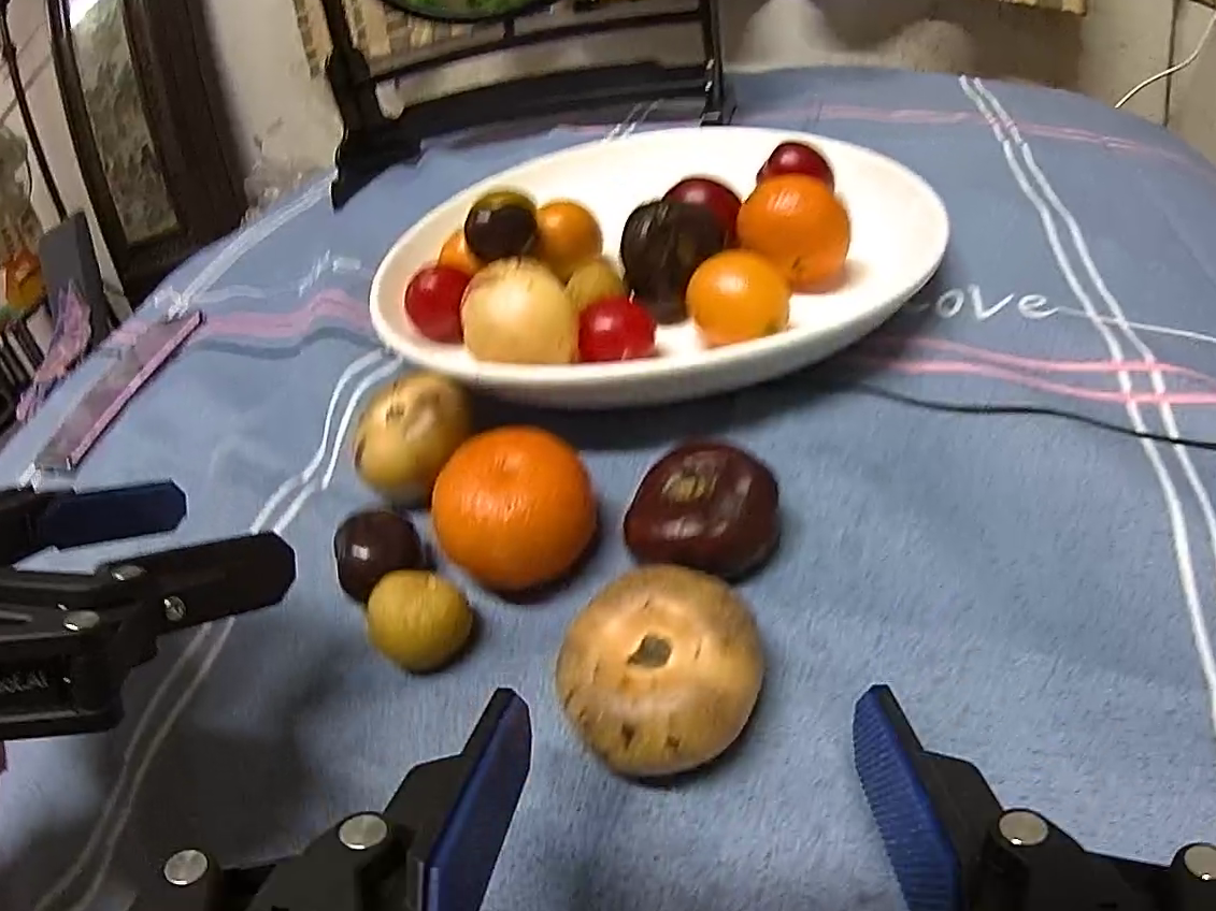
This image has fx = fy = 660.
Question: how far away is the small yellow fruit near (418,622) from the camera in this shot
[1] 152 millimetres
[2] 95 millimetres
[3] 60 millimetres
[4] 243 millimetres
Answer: 1

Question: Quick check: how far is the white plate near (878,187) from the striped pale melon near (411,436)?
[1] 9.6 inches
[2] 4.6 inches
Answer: 1

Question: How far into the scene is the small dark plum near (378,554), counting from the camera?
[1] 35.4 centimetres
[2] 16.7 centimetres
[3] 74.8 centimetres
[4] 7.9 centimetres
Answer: 2

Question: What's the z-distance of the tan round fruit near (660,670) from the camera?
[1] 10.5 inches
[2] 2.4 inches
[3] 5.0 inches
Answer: 3

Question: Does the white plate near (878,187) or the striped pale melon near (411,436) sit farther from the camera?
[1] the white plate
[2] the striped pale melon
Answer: 1

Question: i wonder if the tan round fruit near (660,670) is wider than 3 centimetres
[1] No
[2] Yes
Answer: 2

